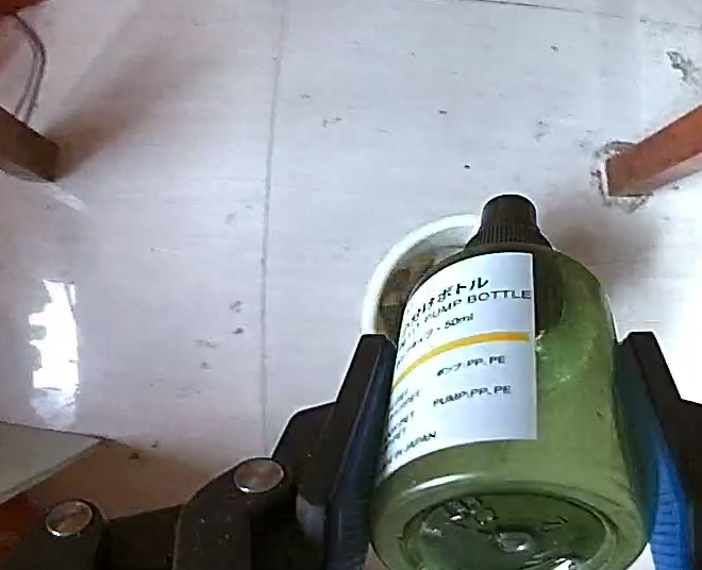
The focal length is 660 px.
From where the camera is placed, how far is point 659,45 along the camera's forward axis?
0.718 m

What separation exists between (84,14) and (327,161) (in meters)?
0.361

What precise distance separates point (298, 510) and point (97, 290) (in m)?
0.667

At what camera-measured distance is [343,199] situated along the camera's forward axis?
69.9 centimetres

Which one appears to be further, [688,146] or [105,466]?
[105,466]

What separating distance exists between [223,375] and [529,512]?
0.621 meters

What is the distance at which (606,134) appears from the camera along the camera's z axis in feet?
2.324

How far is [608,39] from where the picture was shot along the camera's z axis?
0.717 m

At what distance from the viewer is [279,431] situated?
68.2cm

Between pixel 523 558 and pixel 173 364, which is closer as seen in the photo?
pixel 523 558

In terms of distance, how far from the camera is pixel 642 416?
89 mm

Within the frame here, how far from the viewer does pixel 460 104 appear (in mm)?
707

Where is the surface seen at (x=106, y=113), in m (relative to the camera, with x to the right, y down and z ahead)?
(-0.289, -0.183, 0.699)

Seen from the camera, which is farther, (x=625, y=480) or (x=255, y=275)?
(x=255, y=275)

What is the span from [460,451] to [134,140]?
0.689 metres

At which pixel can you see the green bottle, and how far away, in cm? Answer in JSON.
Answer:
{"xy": [502, 417], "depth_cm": 8.6}

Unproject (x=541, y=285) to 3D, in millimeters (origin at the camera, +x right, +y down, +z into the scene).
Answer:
(31, 0, 102)

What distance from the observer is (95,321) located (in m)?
0.685
